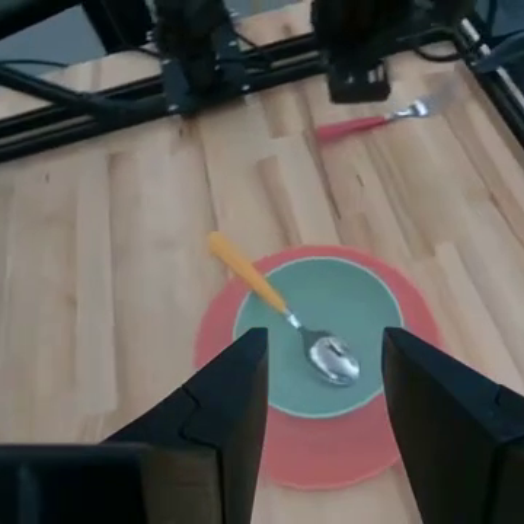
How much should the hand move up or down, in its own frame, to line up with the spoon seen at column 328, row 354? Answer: 182 millimeters down.
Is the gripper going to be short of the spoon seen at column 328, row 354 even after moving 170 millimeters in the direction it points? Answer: Yes.
